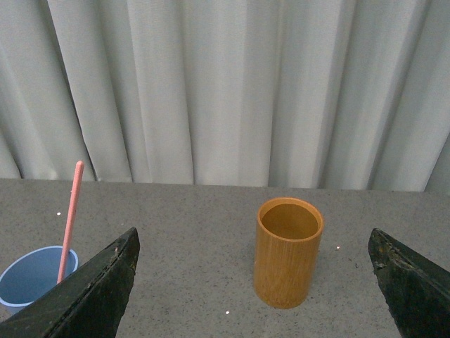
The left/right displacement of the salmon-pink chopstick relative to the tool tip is 153 mm to the left.
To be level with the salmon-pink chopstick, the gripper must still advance 168 mm.
